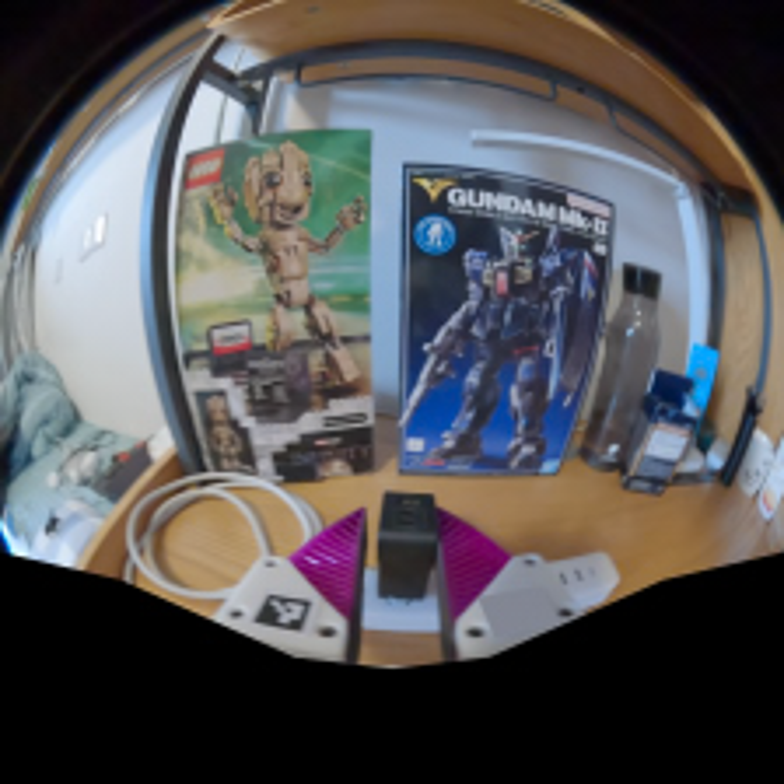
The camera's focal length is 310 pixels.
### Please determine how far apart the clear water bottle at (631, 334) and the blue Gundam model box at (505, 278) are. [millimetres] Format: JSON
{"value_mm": 182}

